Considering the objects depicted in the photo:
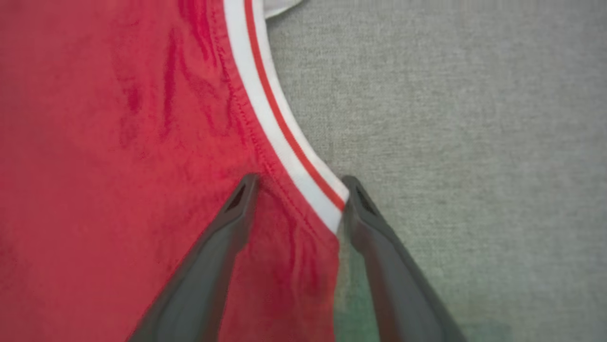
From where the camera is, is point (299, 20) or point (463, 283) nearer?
point (463, 283)

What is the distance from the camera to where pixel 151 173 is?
4.08 inches

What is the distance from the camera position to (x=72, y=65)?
116 mm

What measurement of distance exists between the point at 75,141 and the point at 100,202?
0.034 meters

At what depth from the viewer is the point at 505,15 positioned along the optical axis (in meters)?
0.108

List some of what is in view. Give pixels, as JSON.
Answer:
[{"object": "red-striped white collar band", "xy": [266, 109]}]

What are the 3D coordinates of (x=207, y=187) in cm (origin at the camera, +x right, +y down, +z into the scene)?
(-4.2, 0.9, 10.1)

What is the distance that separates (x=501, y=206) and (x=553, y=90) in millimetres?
61

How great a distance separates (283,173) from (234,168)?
23mm

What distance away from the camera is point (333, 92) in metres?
0.104

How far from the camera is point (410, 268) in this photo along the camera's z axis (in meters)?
0.066

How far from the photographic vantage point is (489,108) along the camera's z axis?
9.9cm

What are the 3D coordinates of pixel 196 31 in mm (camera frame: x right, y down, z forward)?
(-51, -64, 108)

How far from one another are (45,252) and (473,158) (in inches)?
7.87

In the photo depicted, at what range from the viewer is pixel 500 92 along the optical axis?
3.96 inches

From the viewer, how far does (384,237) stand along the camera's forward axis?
0.074 m
